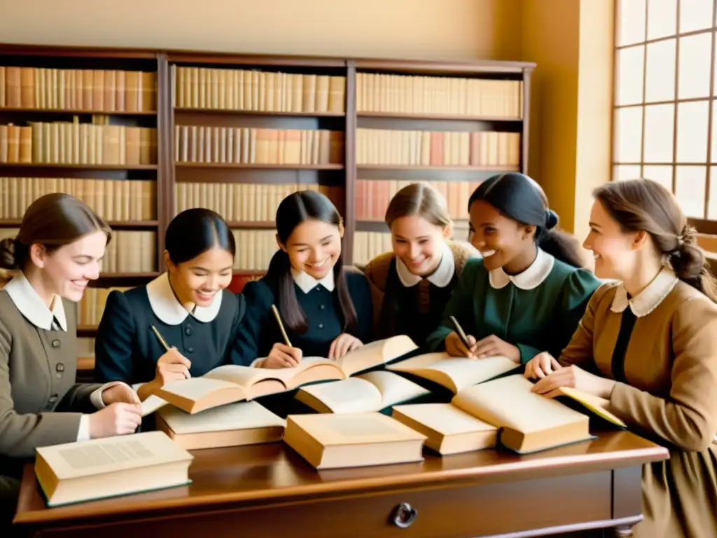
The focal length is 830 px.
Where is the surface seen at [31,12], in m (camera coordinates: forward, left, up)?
(5.07, 2.00, 1.57)

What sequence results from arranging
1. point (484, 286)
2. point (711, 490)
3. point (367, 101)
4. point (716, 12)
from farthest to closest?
point (367, 101)
point (716, 12)
point (484, 286)
point (711, 490)

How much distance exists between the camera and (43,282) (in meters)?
1.82

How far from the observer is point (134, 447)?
140 cm

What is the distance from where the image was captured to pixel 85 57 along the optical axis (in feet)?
16.3

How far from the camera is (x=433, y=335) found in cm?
241

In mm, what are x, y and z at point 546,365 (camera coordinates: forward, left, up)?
(1864, -423, -217)

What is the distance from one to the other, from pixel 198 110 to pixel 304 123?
2.27 feet

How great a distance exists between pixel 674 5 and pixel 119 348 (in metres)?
3.95

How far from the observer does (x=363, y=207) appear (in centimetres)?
528

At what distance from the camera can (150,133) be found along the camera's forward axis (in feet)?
16.4

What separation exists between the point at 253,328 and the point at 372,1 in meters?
3.70

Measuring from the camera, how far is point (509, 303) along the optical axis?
232 centimetres

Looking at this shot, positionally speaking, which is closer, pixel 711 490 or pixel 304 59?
pixel 711 490

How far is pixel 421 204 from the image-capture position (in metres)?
2.47

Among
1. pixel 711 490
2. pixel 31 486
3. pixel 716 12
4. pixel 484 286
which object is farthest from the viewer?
pixel 716 12

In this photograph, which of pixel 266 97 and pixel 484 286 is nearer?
pixel 484 286

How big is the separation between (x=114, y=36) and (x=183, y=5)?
0.47 metres

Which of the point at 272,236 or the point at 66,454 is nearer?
the point at 66,454

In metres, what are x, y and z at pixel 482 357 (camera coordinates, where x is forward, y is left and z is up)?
(2.07, -0.31, -0.22)

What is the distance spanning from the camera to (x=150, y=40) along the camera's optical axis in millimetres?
5250

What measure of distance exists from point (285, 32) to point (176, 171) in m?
1.16

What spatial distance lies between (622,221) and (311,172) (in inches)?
146
